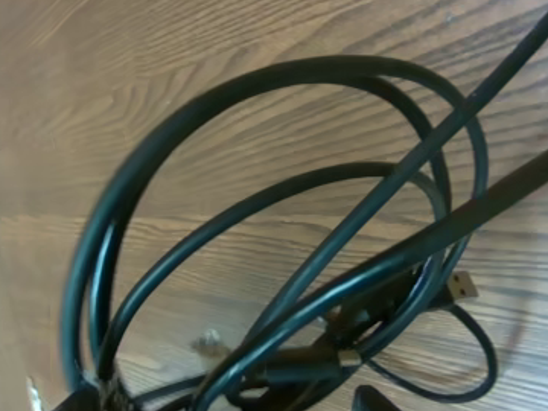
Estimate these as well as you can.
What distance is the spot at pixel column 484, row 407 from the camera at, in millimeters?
Estimated at 284 mm.
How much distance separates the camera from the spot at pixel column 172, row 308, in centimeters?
The camera is 48.1 cm from the spot at pixel column 172, row 308.
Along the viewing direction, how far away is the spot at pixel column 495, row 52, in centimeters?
Depth: 24.2 cm.
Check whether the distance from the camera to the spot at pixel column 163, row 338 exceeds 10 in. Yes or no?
yes
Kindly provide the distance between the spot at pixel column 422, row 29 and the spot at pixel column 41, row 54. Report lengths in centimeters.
roughly 45.6 cm
